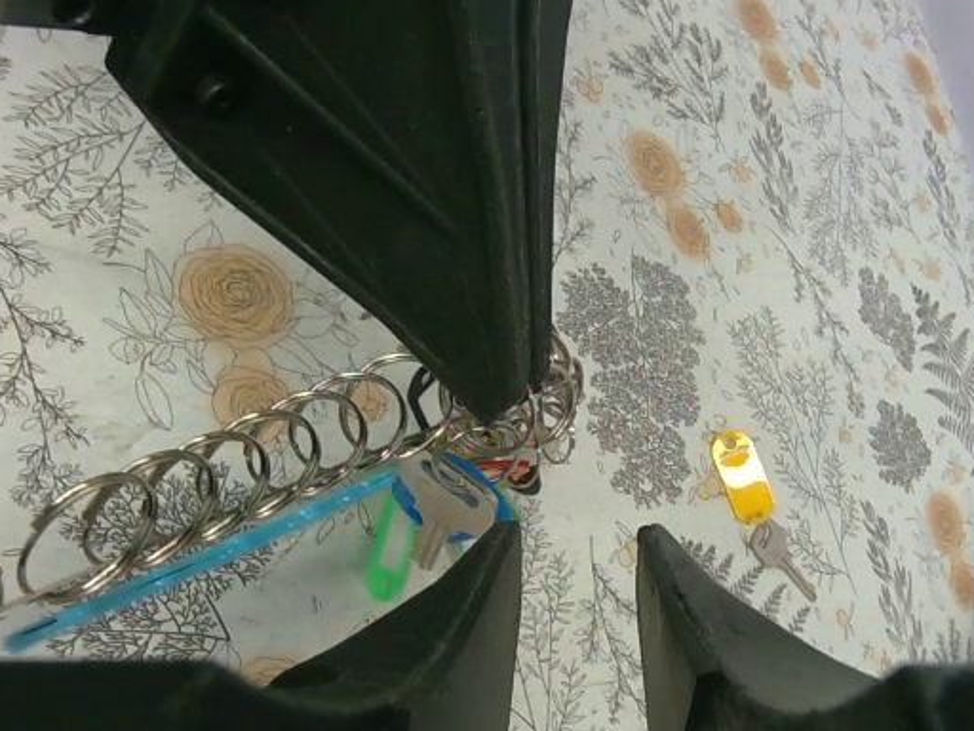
From the camera's view, the space between the yellow tag at <733, 452> and the green tag at <387, 579> lies on which side of the green tag at <387, 579>, right or left?
Options: left | right

right

To drag a cursor across this photo from the green tag at <387, 579> to the yellow tag at <733, 452>, which way would you move the mouse, left or right?
Options: left | right

right

Going from the top of the image toward the bottom, which do you get to later: the green tag at <387, 579> or the yellow tag at <733, 452>?
Options: the yellow tag | the green tag

the green tag

